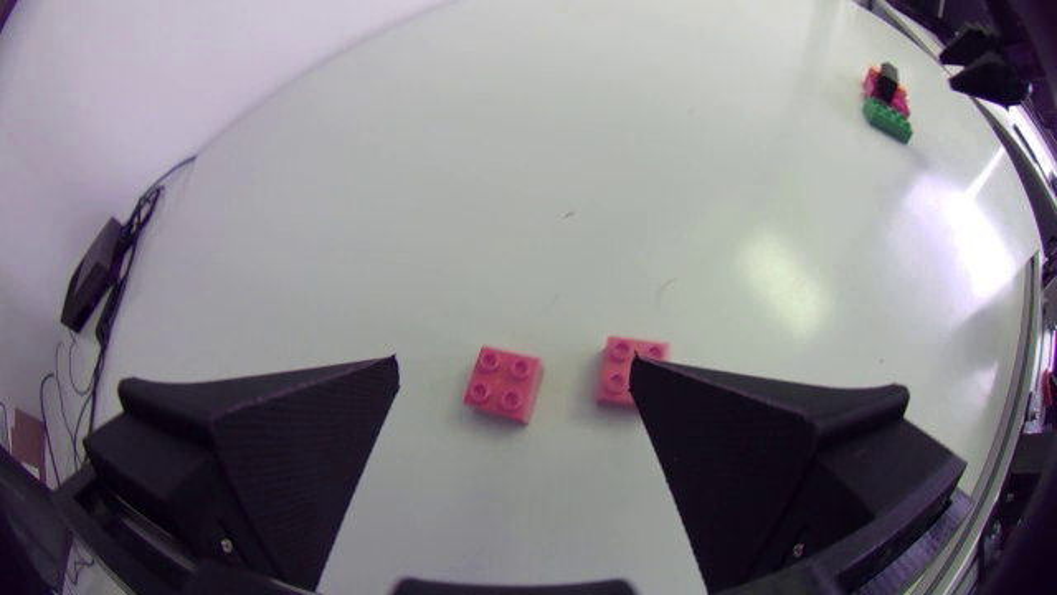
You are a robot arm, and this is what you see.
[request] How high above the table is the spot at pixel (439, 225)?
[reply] Its height is 0.000 metres.
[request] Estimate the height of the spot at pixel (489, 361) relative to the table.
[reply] It's 0.018 metres up.
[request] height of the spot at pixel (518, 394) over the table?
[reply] It's 0.018 metres up.
